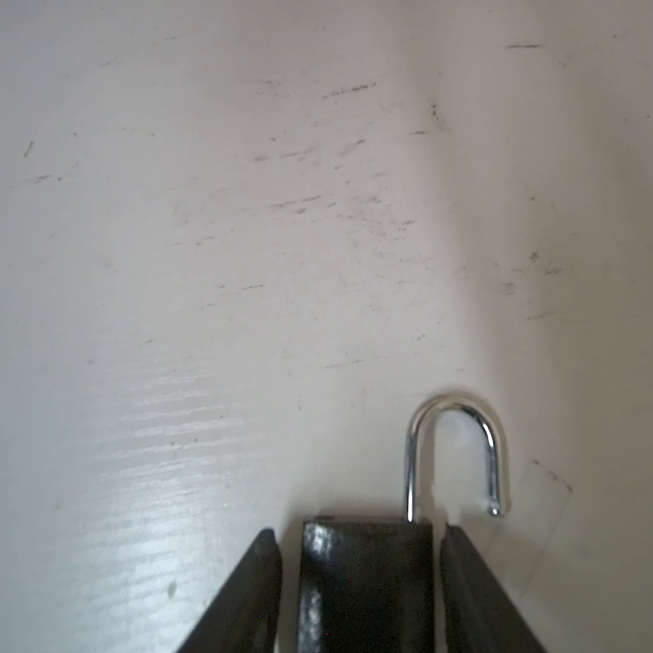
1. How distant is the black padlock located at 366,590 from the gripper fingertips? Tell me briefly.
From the fingertips, the distance to the black padlock located at 366,590 comes to 0.4 inches.
